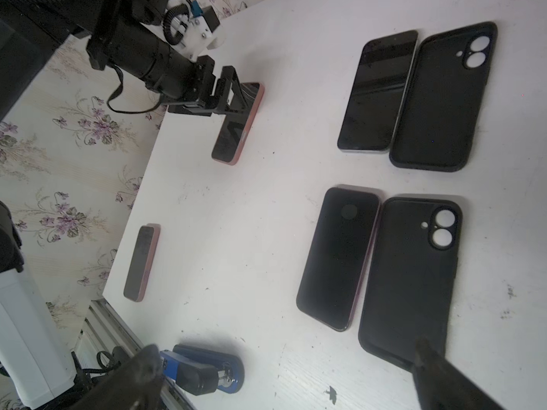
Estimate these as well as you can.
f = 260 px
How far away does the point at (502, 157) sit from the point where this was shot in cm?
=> 22.9
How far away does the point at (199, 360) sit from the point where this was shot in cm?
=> 37.1
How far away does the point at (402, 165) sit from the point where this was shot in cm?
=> 28.0
